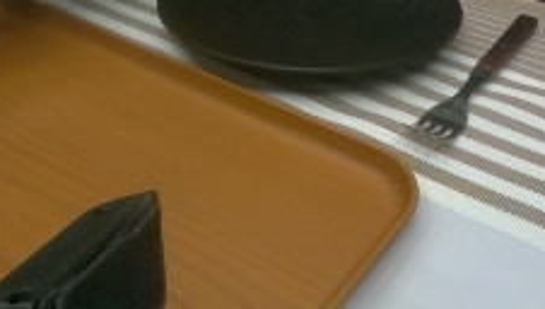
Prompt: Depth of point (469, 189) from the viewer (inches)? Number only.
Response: 9.8

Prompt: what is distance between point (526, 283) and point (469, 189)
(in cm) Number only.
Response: 5.8

